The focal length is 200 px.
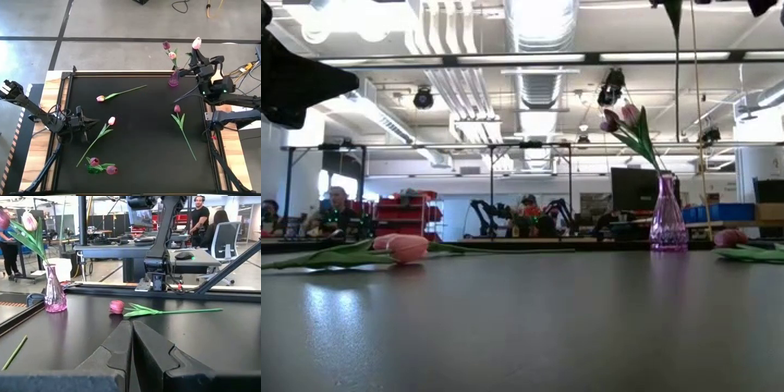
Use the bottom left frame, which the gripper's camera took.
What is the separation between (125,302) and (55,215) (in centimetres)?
480.3

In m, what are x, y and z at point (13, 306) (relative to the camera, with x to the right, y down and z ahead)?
(-1.784, 0.185, 2.903)

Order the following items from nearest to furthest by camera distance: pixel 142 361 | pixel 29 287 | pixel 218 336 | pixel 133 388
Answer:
pixel 142 361 < pixel 133 388 < pixel 218 336 < pixel 29 287

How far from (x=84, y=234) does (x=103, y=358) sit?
1195mm

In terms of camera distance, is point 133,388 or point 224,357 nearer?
point 133,388

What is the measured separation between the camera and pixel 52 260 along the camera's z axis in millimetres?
3061

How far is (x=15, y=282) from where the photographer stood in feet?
13.573

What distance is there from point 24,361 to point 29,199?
17.895 ft

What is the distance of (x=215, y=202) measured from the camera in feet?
14.603

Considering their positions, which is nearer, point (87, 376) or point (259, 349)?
point (87, 376)

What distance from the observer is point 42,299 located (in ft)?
2.134

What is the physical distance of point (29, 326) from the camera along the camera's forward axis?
1.689 ft

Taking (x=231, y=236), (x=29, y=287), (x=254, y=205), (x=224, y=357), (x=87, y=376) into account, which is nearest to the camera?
(x=87, y=376)

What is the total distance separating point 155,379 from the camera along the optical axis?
6.4 cm

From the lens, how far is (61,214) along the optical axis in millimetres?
4728

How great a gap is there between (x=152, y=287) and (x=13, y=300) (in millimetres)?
3059

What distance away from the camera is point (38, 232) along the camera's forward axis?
0.518m

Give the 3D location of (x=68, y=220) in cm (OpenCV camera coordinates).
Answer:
(-151.8, -181.1, 482.5)

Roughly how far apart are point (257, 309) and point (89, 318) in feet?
1.601

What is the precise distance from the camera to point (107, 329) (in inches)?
19.85

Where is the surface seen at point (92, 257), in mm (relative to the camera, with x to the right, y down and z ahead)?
(-221, -207, 1132)

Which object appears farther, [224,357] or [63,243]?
[63,243]

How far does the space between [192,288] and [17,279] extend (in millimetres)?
4512
